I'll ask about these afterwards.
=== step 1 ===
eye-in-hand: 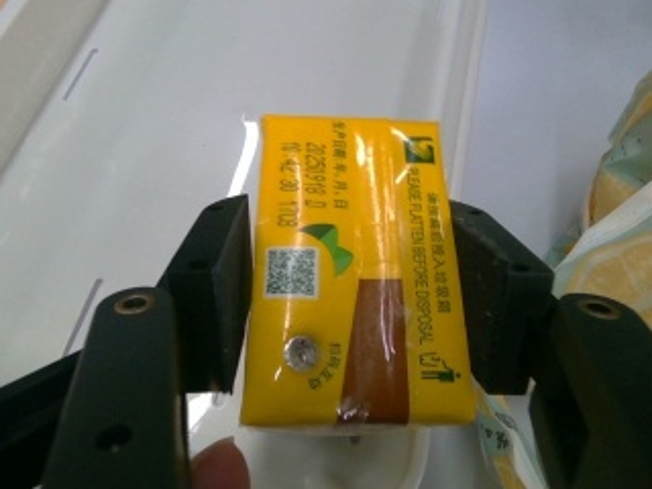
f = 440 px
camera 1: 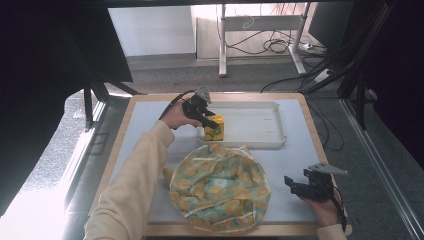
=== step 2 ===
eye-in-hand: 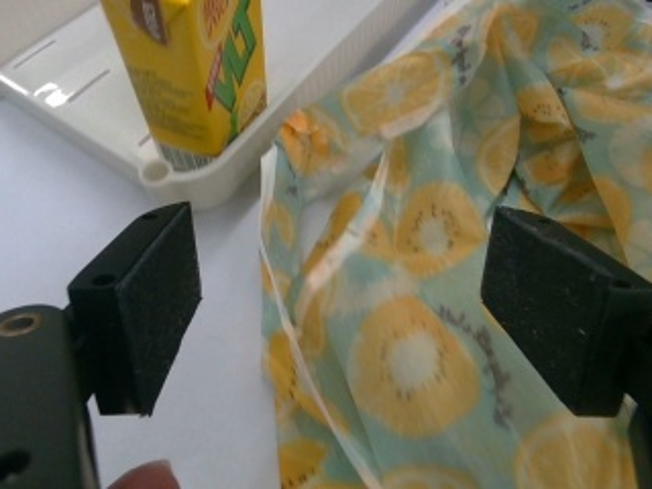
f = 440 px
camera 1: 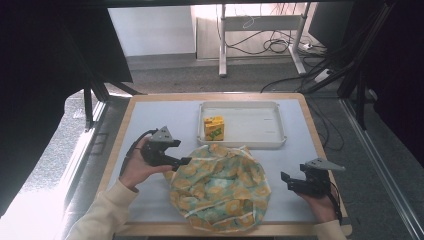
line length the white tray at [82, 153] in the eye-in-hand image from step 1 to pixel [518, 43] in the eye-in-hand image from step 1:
25 cm
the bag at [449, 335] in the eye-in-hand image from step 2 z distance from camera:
15 cm
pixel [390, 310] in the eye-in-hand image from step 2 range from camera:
16 cm
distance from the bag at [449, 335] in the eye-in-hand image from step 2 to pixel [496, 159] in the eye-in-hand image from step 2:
12 cm
